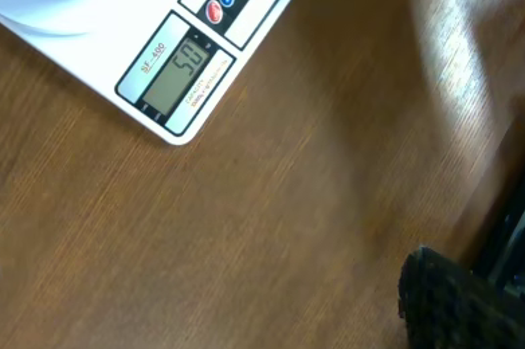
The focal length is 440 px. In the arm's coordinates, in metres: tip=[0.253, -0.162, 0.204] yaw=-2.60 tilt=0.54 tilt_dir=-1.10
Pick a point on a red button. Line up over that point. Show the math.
Red button: at (214, 10)
Going straight down, the gripper lands at: (191, 184)
Offset right in the image ≈ 0.014 m
Offset up in the image ≈ 0.121 m
Image right, in the arm's axes = (cos(yaw), sin(yaw)) = (cos(-2.60), sin(-2.60)) = (-0.857, -0.516)
Image up, in the arm's axes = (-sin(yaw), cos(yaw)) = (0.516, -0.857)
Move = offset right * image right + offset up * image up = 0.014 * (-0.857, -0.516) + 0.121 * (0.516, -0.857) = (0.050, -0.111) m
Target = tip + move = (0.253, -0.162) + (0.050, -0.111) = (0.303, -0.273) m
Distance to move = sqrt(0.050^2 + (-0.111)^2) = 0.122 m
Already lined up (within 0.02 m)? 0.122 >= 0.02, so no
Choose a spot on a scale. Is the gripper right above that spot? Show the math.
Scale: at (155, 38)
Going straight down, the gripper lands at: (191, 184)
Offset right in the image ≈ -0.025 m
Offset up in the image ≈ 0.099 m
Image right, in the arm's axes = (cos(yaw), sin(yaw)) = (cos(-2.60), sin(-2.60)) = (-0.857, -0.516)
Image up, in the arm's axes = (-sin(yaw), cos(yaw)) = (0.516, -0.857)
Move = offset right * image right + offset up * image up = -0.025 * (-0.857, -0.516) + 0.099 * (0.516, -0.857) = (0.073, -0.072) m
Target = tip + move = (0.253, -0.162) + (0.073, -0.072) = (0.326, -0.234) m
Distance to move = sqrt(0.073^2 + (-0.072)^2) = 0.103 m
Lined up (within 0.02 m)? 0.103 >= 0.02, so no
